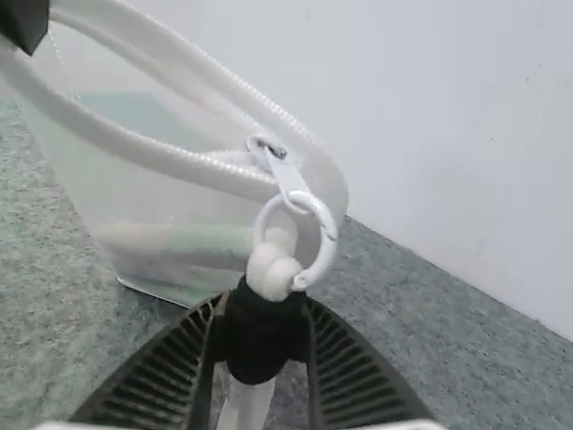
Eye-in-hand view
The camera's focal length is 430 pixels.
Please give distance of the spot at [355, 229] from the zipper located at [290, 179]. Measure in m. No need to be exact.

0.33 meters.

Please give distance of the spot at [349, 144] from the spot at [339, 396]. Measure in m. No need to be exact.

0.40 meters.

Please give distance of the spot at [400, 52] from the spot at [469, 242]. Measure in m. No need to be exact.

0.19 meters.

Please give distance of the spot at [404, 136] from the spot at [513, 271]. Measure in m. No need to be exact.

0.16 meters.

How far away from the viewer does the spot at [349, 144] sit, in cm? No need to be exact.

47 centimeters.

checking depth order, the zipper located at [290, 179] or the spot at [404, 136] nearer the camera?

The zipper located at [290, 179].

